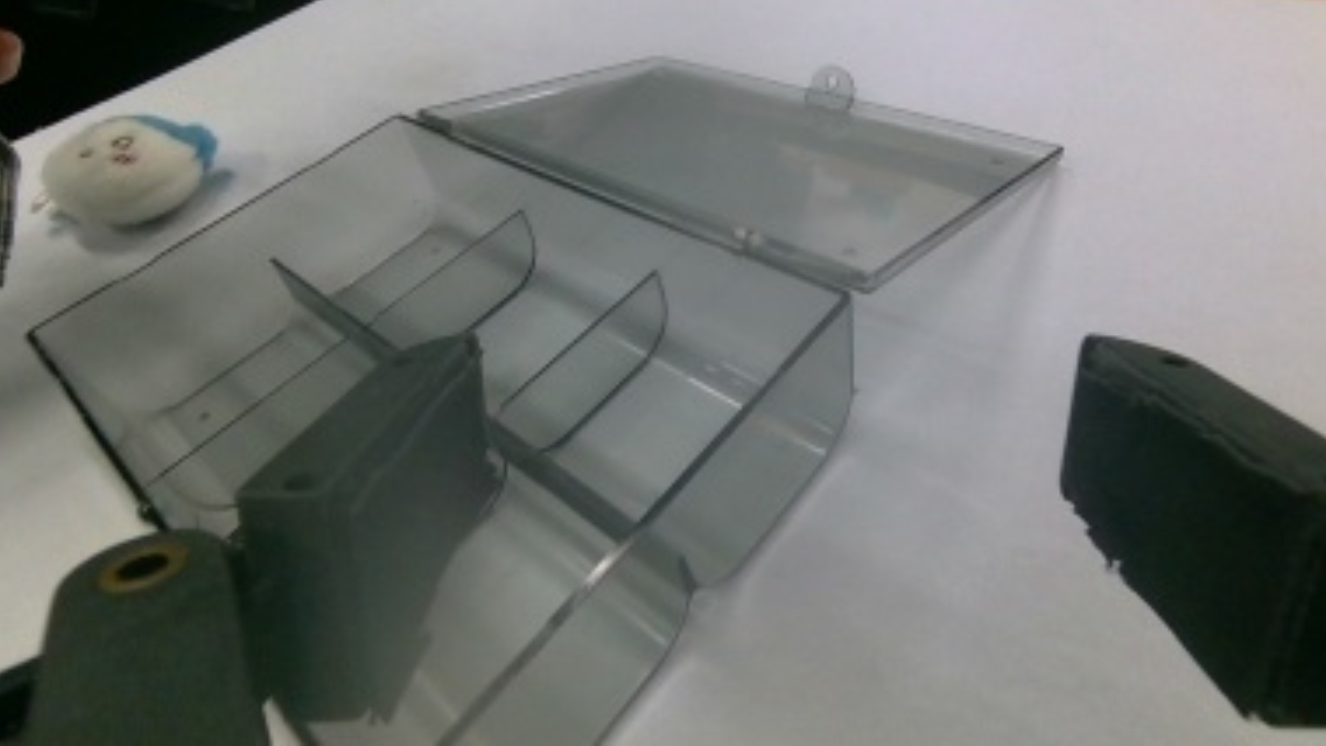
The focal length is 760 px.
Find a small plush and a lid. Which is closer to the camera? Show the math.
Small plush: pixel (127, 169), depth ≈ 30.3 cm
Lid: pixel (827, 183), depth ≈ 25.7 cm
Comparison: 25.7 < 30.3
Answer: lid
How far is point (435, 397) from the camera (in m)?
0.080
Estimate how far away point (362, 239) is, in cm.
26.2
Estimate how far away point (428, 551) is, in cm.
7.7
